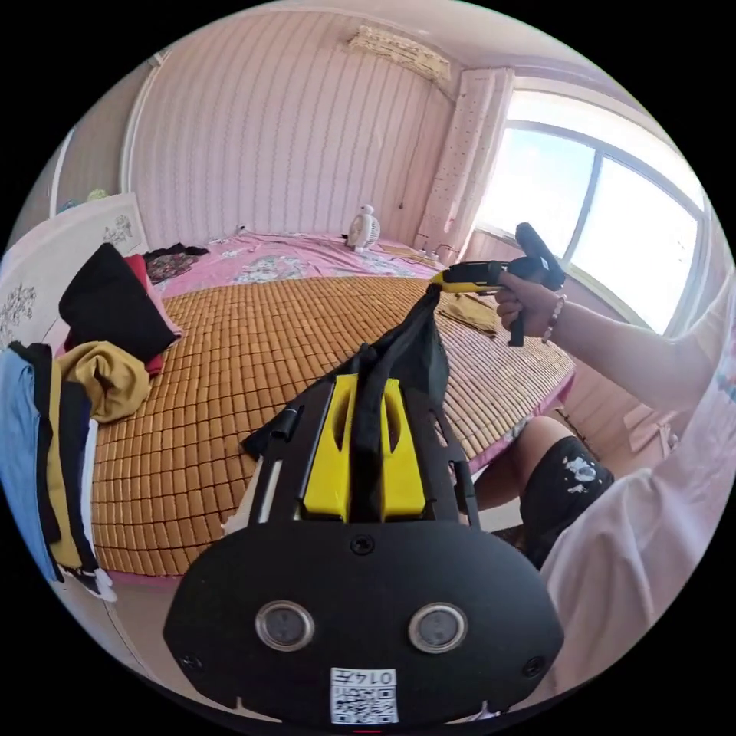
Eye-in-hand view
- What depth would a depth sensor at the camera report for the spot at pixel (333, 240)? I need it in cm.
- 133.0 cm
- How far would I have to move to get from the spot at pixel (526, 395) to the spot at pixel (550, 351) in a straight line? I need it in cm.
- 50.2 cm
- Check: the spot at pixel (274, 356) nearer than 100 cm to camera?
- yes
